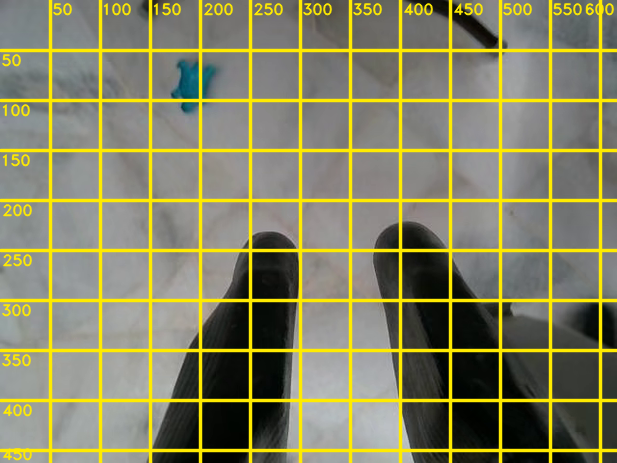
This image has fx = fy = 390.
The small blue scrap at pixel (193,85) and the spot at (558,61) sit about 595 millimeters from each other.
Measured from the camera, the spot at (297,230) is 666 millimeters away.
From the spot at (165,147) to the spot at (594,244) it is 719 millimeters.
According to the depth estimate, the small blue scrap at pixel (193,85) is 683 millimeters from the camera.
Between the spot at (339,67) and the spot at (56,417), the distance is 814 millimeters.
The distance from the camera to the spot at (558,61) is 616 millimeters.
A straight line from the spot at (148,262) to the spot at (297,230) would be 276 millimeters long.
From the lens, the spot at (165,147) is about 705 millimeters away.
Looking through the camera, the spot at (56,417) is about 736 millimeters away.
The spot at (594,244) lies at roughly 598 millimeters from the camera.
